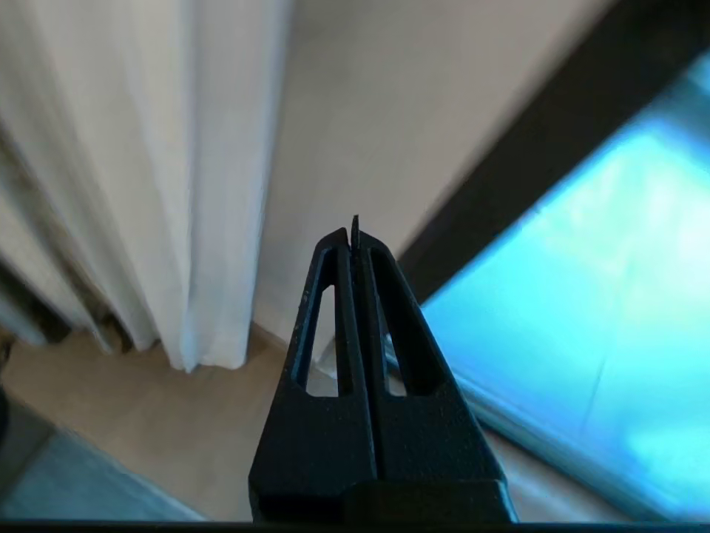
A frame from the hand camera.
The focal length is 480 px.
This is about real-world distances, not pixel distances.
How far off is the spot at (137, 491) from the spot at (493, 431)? 849 millimetres
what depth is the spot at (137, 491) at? 978 millimetres
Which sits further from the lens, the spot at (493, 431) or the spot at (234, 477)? The spot at (493, 431)
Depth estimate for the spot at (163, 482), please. 994 millimetres
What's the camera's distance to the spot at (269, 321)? 1011 millimetres
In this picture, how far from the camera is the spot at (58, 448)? 976 millimetres
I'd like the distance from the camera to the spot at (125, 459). 997 millimetres
